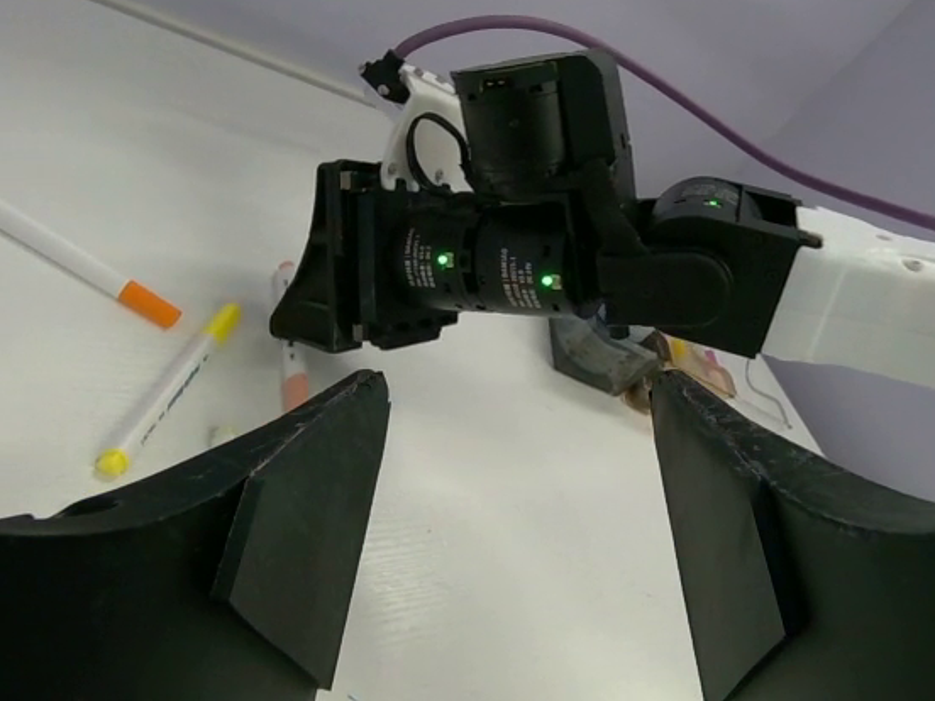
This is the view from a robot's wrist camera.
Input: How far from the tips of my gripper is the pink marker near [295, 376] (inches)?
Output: roughly 10 inches
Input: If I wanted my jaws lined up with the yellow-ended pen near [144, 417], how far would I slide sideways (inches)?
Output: Looks like 7 inches to the left.
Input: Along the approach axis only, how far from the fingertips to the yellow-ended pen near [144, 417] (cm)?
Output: Roughly 8 centimeters ahead of the tips.
